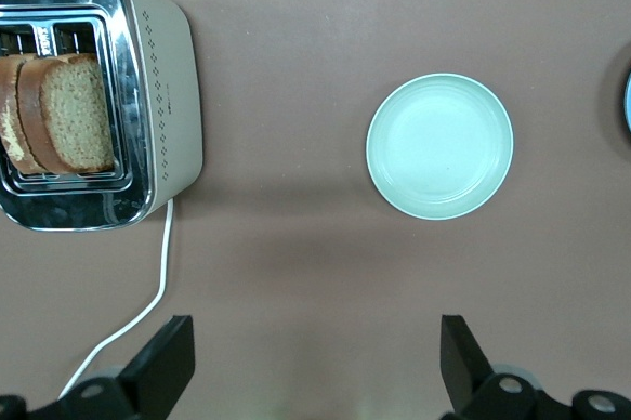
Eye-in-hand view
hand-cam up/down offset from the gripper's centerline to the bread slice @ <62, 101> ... 100 mm up
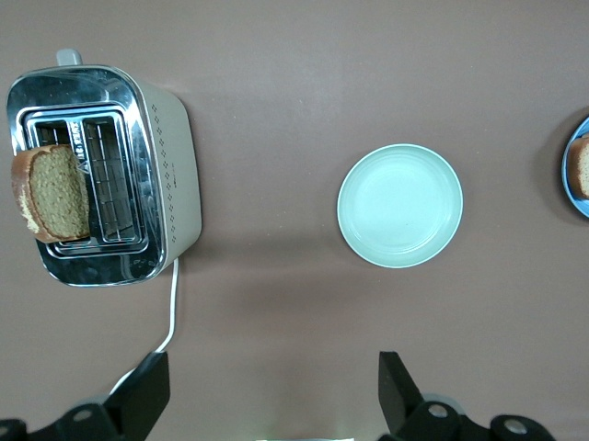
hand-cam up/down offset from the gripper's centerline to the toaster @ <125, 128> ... 148 mm up
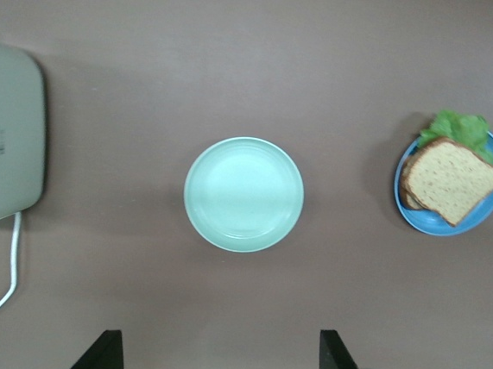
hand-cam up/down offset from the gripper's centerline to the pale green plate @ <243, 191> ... 58 mm up
